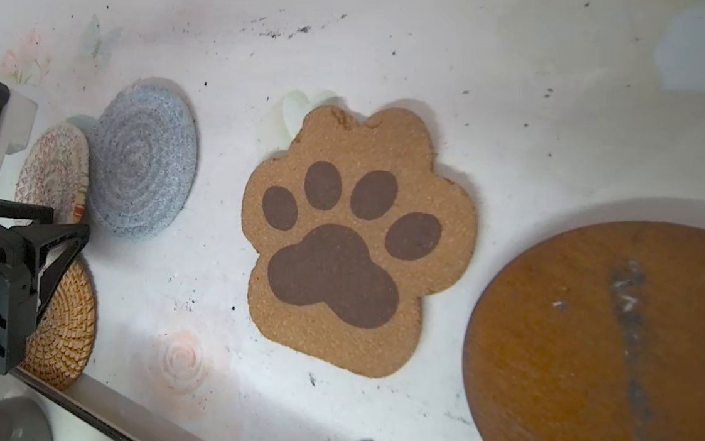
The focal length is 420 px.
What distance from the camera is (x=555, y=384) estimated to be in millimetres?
183

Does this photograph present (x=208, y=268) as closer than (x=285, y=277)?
No

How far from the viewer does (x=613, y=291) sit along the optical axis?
182mm

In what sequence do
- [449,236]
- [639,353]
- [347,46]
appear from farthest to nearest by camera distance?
[347,46] → [449,236] → [639,353]

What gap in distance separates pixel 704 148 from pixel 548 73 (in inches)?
2.22

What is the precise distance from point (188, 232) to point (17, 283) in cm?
10.0

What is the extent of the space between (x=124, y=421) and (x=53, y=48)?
0.959 feet

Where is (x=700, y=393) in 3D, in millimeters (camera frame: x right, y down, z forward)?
(109, 53, 172)

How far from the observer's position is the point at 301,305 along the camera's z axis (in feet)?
0.719

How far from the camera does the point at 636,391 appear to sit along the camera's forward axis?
176mm

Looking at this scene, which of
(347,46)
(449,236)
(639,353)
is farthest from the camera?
(347,46)

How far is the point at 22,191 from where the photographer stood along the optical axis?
297 millimetres

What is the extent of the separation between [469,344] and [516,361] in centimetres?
1.7

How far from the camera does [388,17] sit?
0.229 meters

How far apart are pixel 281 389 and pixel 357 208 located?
0.099m

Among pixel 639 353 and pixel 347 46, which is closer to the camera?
pixel 639 353

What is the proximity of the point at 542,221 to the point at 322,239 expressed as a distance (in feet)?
0.306

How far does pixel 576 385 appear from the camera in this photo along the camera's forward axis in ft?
0.595

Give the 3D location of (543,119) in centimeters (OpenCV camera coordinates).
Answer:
(7.5, -3.9, 20.5)

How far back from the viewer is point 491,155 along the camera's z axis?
0.685 feet

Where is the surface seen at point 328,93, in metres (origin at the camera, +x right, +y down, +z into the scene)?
(-0.015, -0.064, 0.234)

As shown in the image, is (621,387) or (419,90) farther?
(419,90)

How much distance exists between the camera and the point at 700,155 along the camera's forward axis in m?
0.190
